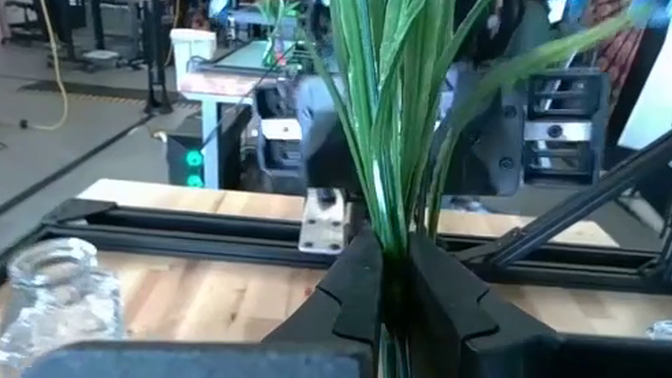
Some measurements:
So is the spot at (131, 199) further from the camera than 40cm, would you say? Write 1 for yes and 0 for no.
1
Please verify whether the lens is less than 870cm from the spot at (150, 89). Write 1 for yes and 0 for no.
1
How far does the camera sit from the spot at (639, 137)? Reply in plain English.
From the viewpoint of this photo, the spot at (639, 137) is 241.1cm away.
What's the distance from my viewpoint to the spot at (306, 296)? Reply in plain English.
The depth of the spot at (306, 296) is 46.2cm.
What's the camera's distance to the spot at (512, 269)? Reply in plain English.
From where the picture was taken, the spot at (512, 269) is about 50.0cm away.
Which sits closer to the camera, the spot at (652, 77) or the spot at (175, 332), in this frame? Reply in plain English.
Weighing the spot at (652, 77) against the spot at (175, 332) for camera distance, the nearer is the spot at (175, 332).
